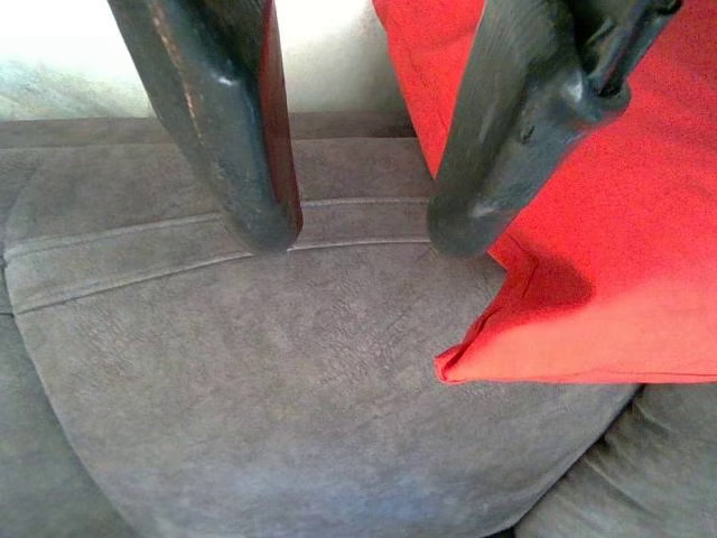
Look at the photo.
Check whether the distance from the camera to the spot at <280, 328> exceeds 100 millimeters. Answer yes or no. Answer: Yes.
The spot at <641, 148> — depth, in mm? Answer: 174 millimeters.
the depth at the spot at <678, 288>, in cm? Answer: 15.7 centimeters.
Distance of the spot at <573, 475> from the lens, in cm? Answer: 45.5 centimeters.
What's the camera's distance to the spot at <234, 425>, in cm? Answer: 32.6 centimeters.
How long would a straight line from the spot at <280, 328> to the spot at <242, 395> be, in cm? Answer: 5.9 centimeters.
